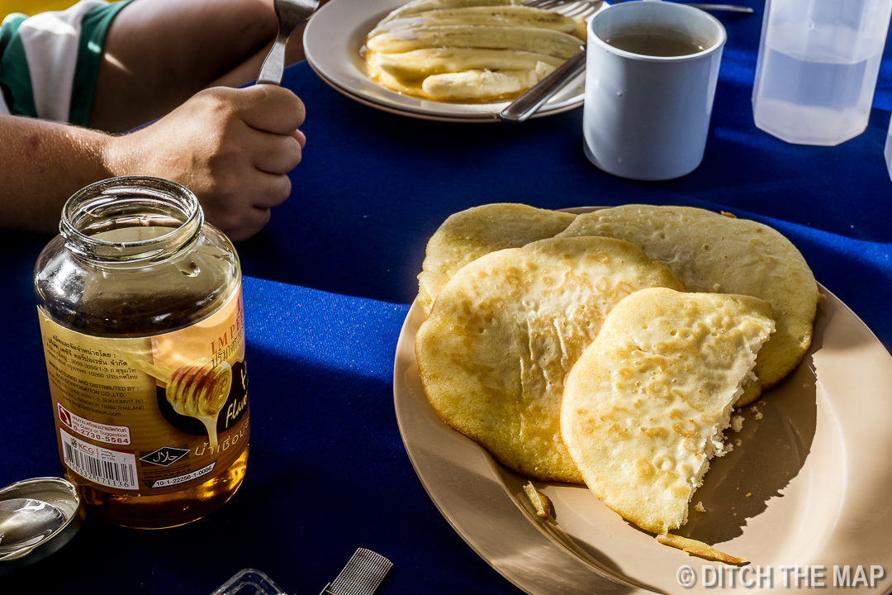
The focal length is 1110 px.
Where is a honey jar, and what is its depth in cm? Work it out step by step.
Location: (144, 354)
Opposite edges: (127, 177), (163, 525)
Size in the image = sqrt((163 - 127)^2 + (525 - 177)^2) = 350 px
Physical size: about 14.2 cm
Distance = focal length * physical size / size in the image = 1110 * 14.2 / 350 = 45.0 cm
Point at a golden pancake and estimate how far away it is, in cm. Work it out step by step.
Location: (525, 341)
Opposite edges: (464, 433), (595, 237)
Size in the image = sqrt((595 - 464)^2 + (433 - 237)^2) = 236 px
Physical size: about 11.4 cm
Distance = focal length * physical size / size in the image = 1110 * 11.4 / 236 = 53.6 cm
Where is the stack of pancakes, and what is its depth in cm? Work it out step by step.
Location: (609, 344)
Opposite edges: (419, 336), (804, 350)
Size in the image = sqrt((804 - 419)^2 + (350 - 336)^2) = 385 px
Physical size: about 18.6 cm
Distance = focal length * physical size / size in the image = 1110 * 18.6 / 385 = 53.6 cm
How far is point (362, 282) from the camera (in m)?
0.66
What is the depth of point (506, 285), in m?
0.55
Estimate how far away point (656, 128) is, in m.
0.71
